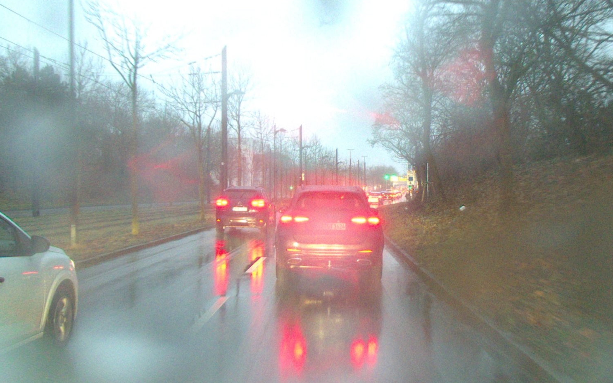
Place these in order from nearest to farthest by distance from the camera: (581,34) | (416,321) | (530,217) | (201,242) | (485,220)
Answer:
1. (416,321)
2. (530,217)
3. (485,220)
4. (581,34)
5. (201,242)

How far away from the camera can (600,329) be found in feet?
19.5

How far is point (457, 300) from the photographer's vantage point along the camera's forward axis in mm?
8720

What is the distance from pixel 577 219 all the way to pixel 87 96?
34.6m

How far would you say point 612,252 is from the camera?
8.54m

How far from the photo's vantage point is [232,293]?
10.3m

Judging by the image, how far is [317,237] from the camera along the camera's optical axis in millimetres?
10455

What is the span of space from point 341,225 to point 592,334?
5193mm

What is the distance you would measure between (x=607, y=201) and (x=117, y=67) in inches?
566

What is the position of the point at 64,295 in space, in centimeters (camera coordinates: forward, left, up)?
(573, 205, -84)

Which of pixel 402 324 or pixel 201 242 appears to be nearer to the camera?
pixel 402 324

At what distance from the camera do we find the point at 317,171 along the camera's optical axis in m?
10.5

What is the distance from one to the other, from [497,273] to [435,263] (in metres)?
2.51

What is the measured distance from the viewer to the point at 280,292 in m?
10.3

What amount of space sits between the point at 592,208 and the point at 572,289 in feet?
12.6

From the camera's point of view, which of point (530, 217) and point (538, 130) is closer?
point (530, 217)

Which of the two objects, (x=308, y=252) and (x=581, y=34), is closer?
(x=308, y=252)

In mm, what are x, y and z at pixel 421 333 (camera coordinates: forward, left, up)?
(10267, -1794, -2119)

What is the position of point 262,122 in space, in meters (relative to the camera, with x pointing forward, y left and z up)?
(50.28, 3.33, 4.98)

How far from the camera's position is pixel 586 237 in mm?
9839

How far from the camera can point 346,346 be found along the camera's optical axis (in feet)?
33.6

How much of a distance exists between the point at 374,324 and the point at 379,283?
630mm

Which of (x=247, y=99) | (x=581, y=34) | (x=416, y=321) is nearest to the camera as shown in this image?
(x=416, y=321)
